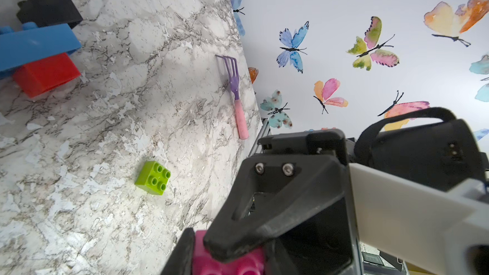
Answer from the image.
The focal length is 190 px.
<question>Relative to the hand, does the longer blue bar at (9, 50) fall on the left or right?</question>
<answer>left</answer>
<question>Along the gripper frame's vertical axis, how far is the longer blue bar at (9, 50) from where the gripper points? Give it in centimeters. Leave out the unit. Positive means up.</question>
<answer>7.6</answer>
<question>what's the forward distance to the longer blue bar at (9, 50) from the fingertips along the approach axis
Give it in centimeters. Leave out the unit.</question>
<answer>7.7</answer>
